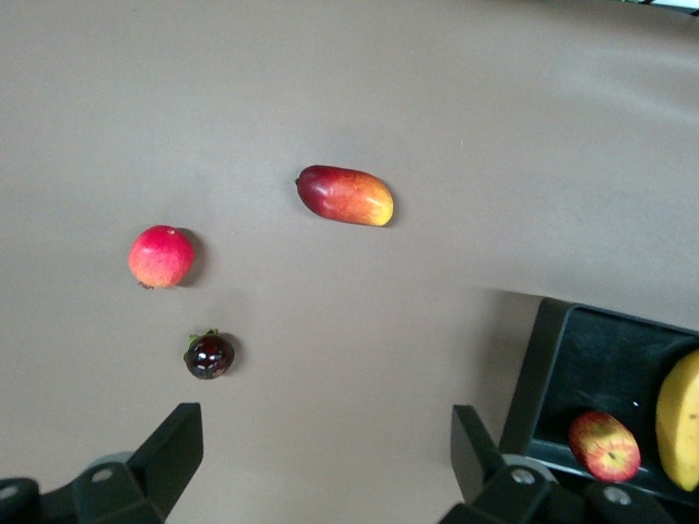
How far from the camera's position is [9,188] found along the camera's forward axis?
59.7 cm

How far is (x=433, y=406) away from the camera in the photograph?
0.571m

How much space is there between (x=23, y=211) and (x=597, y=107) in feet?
2.570

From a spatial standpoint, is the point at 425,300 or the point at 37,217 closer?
the point at 425,300

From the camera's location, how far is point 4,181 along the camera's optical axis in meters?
0.596

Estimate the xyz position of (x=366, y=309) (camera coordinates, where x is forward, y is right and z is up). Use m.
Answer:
(0.567, 0.018, -0.057)

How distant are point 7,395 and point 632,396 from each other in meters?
0.887

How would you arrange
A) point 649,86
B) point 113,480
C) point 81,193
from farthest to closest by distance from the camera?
1. point 81,193
2. point 649,86
3. point 113,480

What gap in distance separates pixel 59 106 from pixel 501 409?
0.731 metres

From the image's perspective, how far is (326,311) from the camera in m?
0.572

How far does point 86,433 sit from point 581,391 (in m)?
0.705

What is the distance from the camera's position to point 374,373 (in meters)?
0.574

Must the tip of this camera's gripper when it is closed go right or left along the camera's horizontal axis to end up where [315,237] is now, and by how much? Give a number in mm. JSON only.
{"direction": "left", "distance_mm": 40}

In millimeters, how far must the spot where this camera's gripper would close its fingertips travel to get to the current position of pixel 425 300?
408

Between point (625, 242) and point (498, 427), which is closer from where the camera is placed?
point (625, 242)

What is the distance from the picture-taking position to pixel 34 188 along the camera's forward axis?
1.947 feet

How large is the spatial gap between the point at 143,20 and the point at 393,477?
0.706 m

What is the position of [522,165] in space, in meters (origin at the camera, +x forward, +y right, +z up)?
(0.529, 0.213, 0.127)

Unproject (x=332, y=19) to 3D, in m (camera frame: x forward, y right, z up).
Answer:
(0.533, -0.026, 0.314)

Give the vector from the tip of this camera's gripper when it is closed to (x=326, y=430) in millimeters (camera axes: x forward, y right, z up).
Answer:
(425, -27, -167)

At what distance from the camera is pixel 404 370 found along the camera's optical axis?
57.0 cm

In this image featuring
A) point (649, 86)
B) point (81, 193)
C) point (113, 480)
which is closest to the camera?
point (113, 480)

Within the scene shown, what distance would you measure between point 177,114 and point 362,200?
0.930 ft

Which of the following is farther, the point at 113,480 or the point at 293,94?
the point at 293,94

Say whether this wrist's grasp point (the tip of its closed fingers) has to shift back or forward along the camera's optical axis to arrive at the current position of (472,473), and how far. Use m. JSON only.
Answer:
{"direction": "back", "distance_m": 0.041}

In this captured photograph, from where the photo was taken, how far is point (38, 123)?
0.583 m

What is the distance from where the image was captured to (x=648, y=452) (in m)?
0.549
